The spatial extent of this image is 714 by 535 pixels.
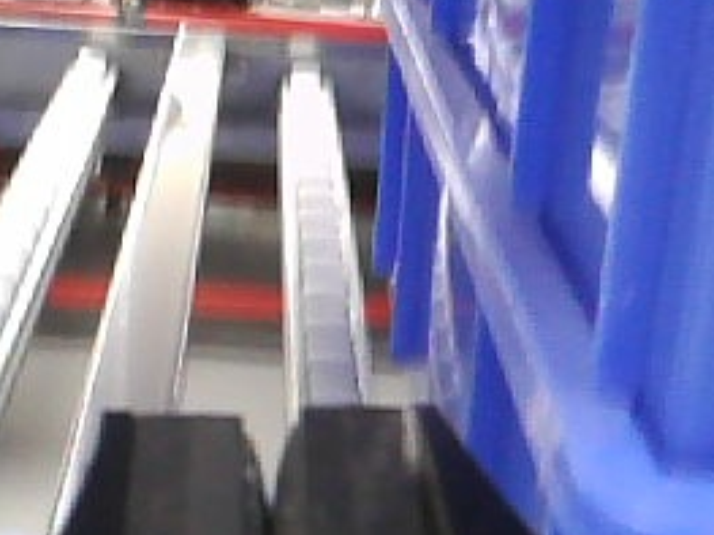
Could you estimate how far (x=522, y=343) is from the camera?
0.332 metres

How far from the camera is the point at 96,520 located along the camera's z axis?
10.0cm

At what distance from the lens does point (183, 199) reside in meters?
0.775

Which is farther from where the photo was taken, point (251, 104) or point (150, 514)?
point (251, 104)

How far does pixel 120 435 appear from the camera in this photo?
0.361ft

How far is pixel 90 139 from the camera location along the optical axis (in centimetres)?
87.3

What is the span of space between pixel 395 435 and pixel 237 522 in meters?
0.017

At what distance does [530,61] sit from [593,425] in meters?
0.134

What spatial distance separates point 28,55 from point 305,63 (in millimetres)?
203

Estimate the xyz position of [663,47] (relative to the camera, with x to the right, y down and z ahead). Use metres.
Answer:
(0.059, -0.043, 0.262)

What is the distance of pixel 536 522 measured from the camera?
346mm

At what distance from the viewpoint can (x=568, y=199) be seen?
374 mm

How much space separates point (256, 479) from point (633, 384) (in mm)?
197

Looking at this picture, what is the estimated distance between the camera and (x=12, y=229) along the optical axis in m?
0.746

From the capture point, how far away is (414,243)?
75.2cm

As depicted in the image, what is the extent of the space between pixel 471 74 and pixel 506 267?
198 millimetres

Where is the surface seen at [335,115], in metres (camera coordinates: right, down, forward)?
(-0.015, -0.104, 0.915)

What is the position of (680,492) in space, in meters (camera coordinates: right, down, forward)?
(0.061, 0.043, 0.270)

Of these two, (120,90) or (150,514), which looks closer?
(150,514)

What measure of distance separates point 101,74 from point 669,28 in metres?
0.736
